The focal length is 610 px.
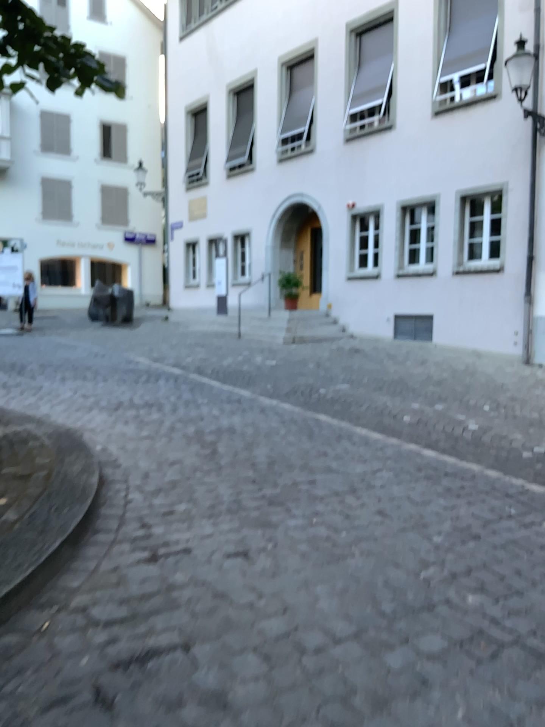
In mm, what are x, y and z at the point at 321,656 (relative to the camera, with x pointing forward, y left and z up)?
(2172, -176, -1071)

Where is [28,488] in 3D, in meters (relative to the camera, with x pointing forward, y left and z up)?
(3.40, 1.35, -0.74)

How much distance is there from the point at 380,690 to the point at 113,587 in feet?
3.71

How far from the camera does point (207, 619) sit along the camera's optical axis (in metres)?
2.34

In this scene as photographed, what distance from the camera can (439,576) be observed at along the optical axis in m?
2.93

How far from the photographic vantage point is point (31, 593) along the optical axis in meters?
2.38

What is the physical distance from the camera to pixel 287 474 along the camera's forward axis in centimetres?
439

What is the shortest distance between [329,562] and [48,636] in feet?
4.45

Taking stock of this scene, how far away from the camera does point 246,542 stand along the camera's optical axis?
3123 mm

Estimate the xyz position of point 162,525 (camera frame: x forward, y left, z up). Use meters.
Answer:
(3.25, 0.58, -0.91)

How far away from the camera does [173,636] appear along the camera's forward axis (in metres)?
2.19

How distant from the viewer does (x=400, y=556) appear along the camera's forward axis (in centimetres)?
311

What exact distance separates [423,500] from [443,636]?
175 cm

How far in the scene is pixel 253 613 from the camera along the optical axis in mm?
2416

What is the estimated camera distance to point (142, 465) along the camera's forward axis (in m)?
4.26

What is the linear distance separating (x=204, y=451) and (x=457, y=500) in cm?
191
